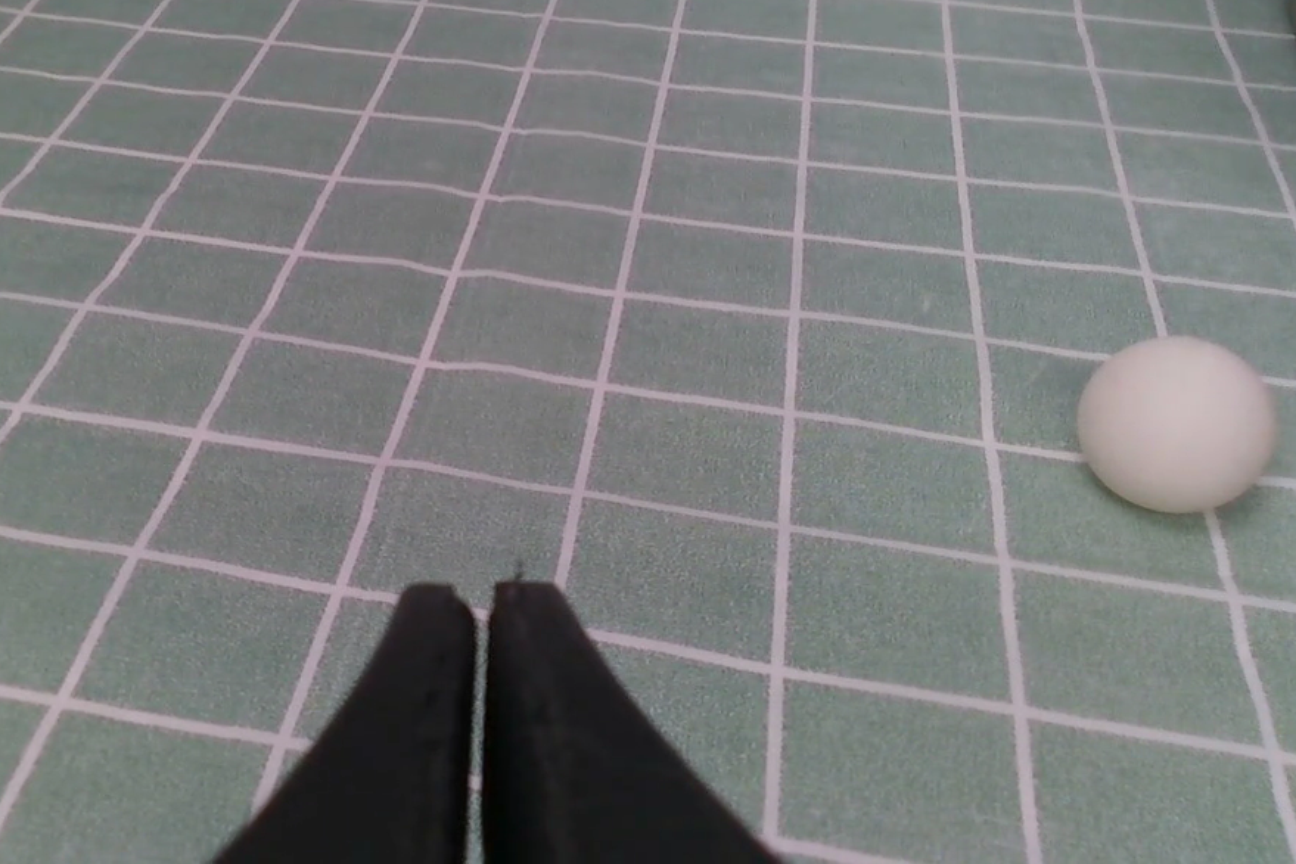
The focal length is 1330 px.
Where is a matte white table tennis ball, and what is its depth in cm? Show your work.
Pixel: (1177, 423)
Edge pixels: (1176, 336), (1176, 512)
Span in the image = 512 - 336 = 176 px
Physical span ~ 3.8 cm
Distance from the camera = focal length * physical span / span in the image = 1330 * 3.8 / 176 = 28.7 cm
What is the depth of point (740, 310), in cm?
34.6
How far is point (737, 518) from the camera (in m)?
0.295
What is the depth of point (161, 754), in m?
0.253
